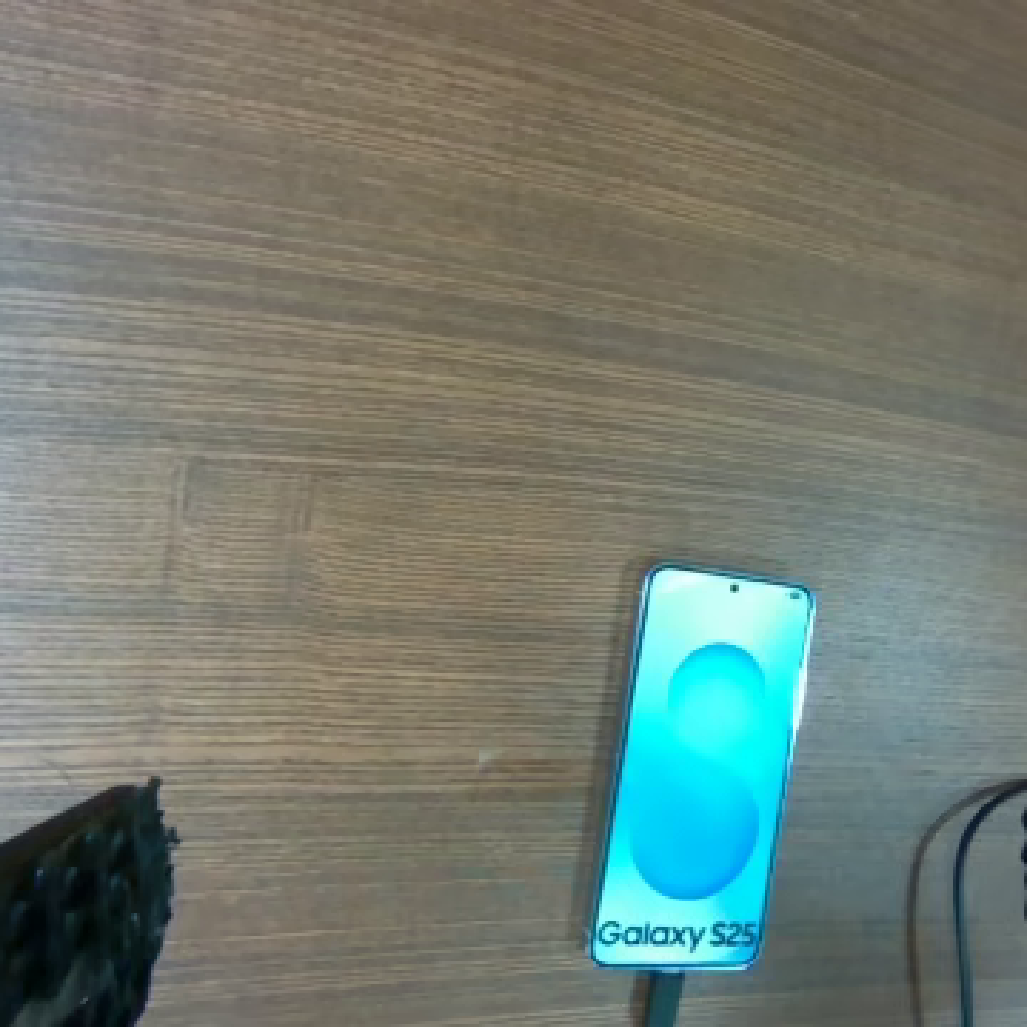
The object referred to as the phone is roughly 14.6 cm long.
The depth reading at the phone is 34.3 cm.
